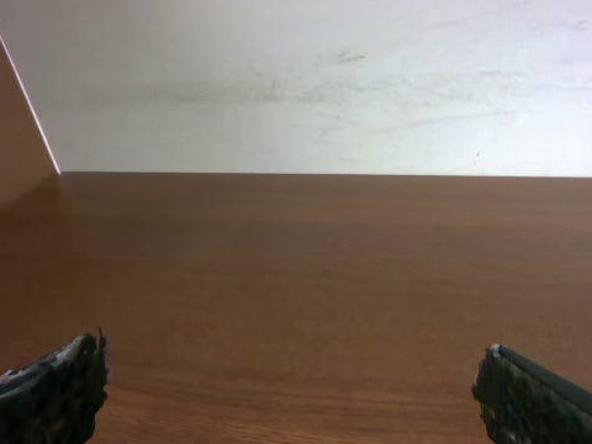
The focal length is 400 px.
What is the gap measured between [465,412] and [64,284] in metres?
0.398

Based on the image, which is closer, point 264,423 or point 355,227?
point 264,423

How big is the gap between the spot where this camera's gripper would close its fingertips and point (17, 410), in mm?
55

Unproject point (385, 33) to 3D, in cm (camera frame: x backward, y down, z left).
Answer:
(-52.1, -24.6, -11.7)

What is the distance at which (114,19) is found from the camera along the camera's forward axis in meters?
0.569

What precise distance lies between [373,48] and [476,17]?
13.0cm

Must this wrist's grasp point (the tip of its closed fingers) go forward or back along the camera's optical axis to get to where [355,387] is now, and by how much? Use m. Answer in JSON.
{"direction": "forward", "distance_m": 0.196}

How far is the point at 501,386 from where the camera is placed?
89mm

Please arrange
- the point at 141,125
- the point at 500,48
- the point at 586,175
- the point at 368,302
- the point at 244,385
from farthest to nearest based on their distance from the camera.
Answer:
1. the point at 141,125
2. the point at 586,175
3. the point at 500,48
4. the point at 368,302
5. the point at 244,385

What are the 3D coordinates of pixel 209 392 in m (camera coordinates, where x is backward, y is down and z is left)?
(-0.295, 0.126, 0.064)

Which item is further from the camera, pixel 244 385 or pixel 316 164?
pixel 316 164

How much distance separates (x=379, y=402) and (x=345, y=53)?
0.441 metres

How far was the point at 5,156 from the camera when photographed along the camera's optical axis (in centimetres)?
62.6

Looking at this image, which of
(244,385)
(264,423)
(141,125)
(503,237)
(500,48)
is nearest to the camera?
(264,423)

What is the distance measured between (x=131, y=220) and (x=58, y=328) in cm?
20.4

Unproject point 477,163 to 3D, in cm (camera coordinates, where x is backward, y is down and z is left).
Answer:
(-58.3, -8.6, -26.6)

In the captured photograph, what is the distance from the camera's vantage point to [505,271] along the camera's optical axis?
39.5 centimetres

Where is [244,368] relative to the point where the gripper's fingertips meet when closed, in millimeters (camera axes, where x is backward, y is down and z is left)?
(-219, 81, 40)

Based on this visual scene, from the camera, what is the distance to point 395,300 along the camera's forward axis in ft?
1.213

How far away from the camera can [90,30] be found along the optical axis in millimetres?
583

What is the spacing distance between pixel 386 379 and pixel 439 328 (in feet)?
0.236

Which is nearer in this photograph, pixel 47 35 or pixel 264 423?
pixel 264 423

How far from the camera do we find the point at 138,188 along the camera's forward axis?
24.95 inches

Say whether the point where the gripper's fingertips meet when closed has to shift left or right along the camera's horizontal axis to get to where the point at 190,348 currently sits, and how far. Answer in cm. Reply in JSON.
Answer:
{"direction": "left", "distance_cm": 8.8}

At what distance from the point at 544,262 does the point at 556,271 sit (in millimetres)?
17

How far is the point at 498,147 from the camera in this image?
22.26 inches

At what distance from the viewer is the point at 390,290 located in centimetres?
38.2
